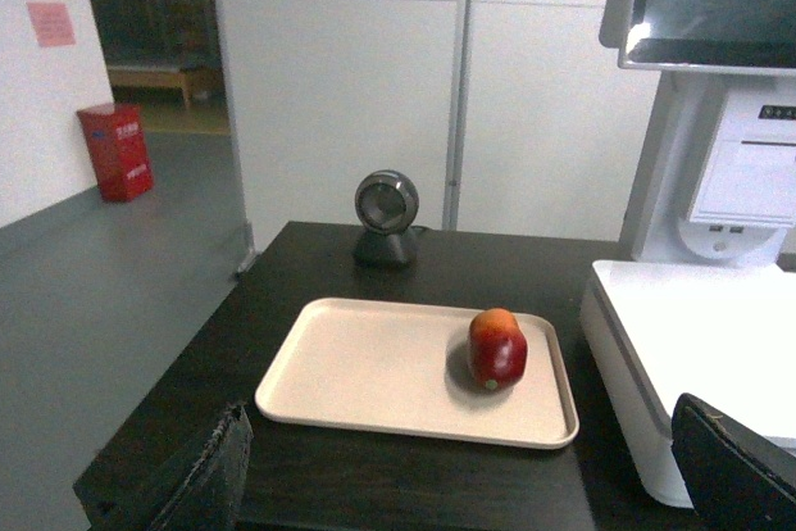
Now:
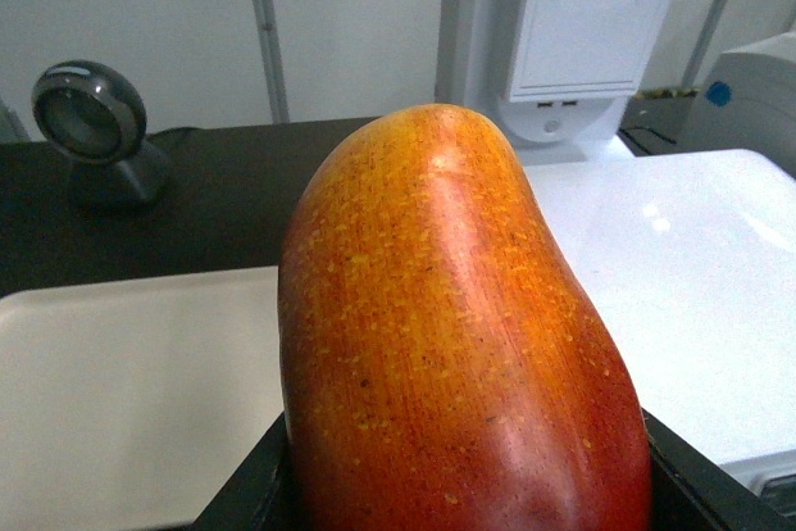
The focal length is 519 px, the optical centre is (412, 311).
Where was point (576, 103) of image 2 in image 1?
[742, 230]
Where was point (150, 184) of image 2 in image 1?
[408, 252]
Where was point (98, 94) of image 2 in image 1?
[398, 188]
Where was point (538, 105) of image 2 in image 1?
[710, 229]
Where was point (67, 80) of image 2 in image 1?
[380, 180]
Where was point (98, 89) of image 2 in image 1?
[398, 185]
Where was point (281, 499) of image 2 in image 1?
on the gripper
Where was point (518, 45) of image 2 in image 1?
[701, 183]
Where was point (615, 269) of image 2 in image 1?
[775, 331]
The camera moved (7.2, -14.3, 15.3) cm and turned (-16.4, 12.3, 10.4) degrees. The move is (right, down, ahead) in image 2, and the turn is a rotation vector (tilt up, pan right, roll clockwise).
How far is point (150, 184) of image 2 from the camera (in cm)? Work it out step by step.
In image 1: (408, 252)
Lens distortion: small
Without the rotation = (408, 252) rotated by (16.4, -12.3, -10.4) degrees = (263, 101)
Shift in x = 263 - 150 = 113 px
Pixels from centre = 263 - 412 = -149 px
Depth = (focal length * move right - pixels from centre * move ahead) / shift = (519 * 7.2 - (-149) * 15.3) / 113 = (3736.8 - (-2279.7)) / 113 = 6016.5 / 113 = 53.2 cm
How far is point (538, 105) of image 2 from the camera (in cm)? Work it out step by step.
In image 1: (710, 229)
Lens distortion: small
Without the rotation = (710, 229) rotated by (16.4, -12.3, -10.4) degrees = (565, 36)
Shift in y = 36 - 105 = -69 px
Pixels from centre = 36 - 311 = -275 px
Depth = (focal length * move down - pixels from centre * move ahead) / shift = (519 * (-14.3) - (-275) * 15.3) / (-69) = (-7421.7 - (-4207.5)) / (-69) = -3214.2 / (-69) = 46.6 cm
